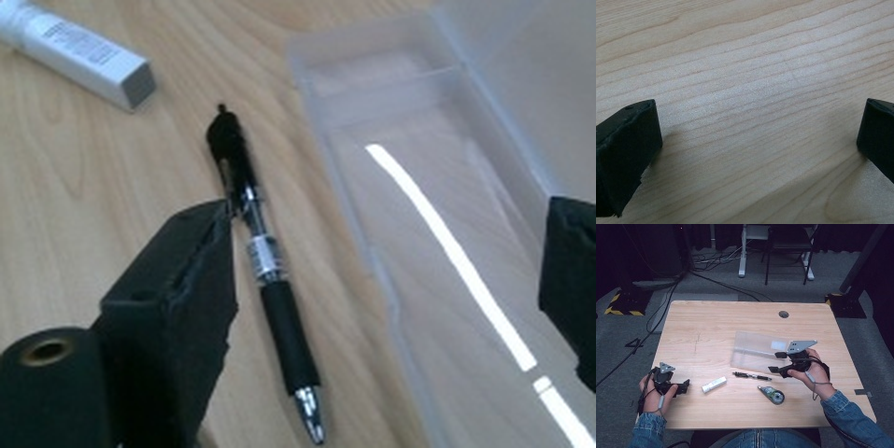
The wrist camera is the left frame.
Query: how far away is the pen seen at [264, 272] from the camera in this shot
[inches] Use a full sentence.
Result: From the viewpoint of this photo, the pen seen at [264, 272] is 7.6in away.
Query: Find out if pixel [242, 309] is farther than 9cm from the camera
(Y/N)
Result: Y
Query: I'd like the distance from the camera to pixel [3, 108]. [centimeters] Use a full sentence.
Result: From the viewpoint of this photo, pixel [3, 108] is 26.2cm away.
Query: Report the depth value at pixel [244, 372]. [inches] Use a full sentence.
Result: In this image, the depth of pixel [244, 372] is roughly 7.3in.
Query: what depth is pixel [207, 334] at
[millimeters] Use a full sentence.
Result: Seen from the camera, pixel [207, 334] lies at a depth of 85mm.
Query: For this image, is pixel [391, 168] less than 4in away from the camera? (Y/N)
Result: N
